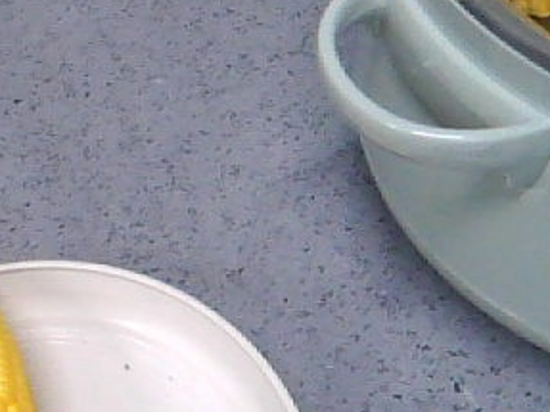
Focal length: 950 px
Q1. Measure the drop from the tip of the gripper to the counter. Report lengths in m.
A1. 0.19 m

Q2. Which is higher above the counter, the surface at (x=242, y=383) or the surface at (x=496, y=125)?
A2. the surface at (x=496, y=125)

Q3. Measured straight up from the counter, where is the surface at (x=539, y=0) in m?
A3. 0.07 m

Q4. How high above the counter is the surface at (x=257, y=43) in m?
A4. 0.00 m

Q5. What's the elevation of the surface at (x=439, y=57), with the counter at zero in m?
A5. 0.12 m

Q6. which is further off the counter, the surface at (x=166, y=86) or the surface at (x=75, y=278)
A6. the surface at (x=75, y=278)

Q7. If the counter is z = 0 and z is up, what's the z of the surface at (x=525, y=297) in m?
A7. 0.05 m

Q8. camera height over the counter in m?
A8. 0.30 m

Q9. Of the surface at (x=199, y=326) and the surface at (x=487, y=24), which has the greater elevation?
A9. the surface at (x=487, y=24)

